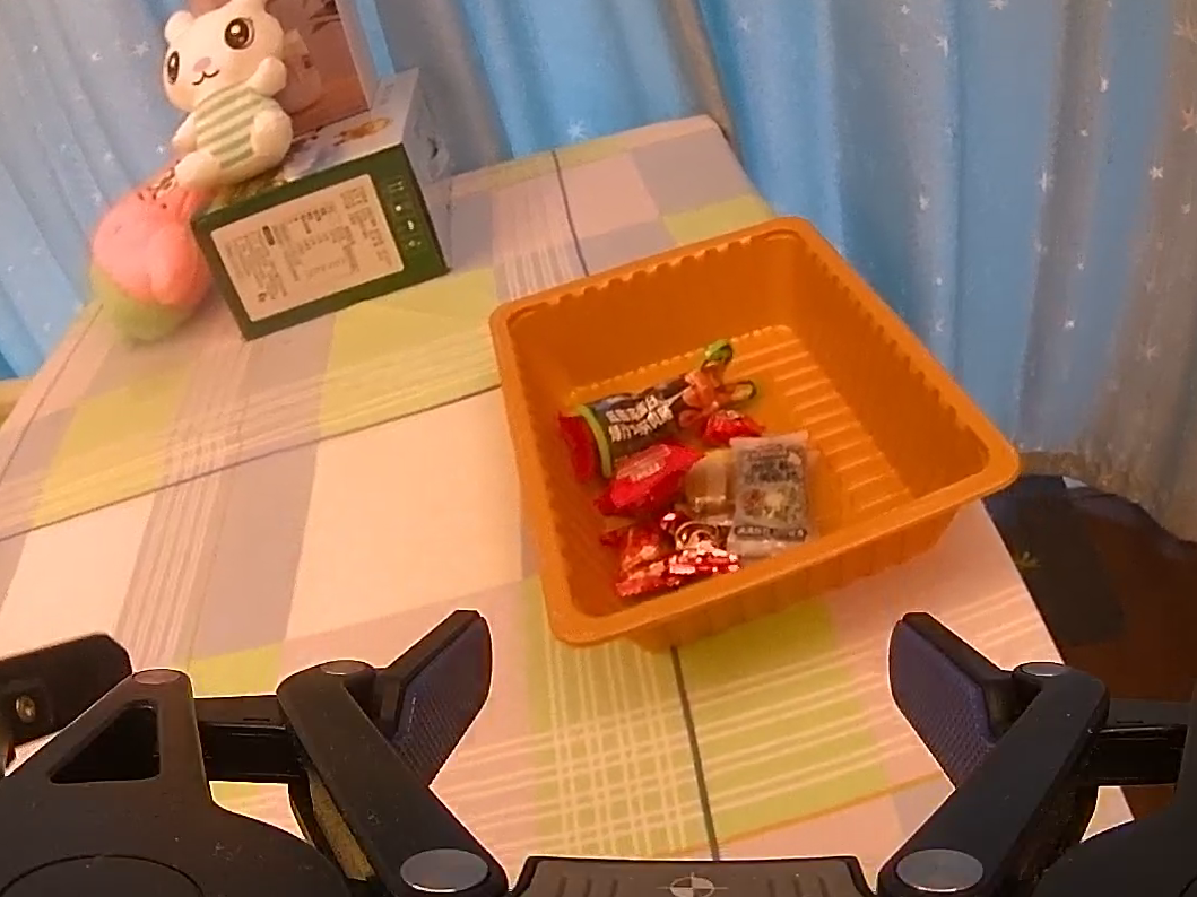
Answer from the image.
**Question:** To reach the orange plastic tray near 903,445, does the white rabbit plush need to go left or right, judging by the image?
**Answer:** right

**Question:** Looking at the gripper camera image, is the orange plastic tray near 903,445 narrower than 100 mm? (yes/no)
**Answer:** no

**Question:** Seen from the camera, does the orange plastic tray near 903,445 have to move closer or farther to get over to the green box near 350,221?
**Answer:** farther

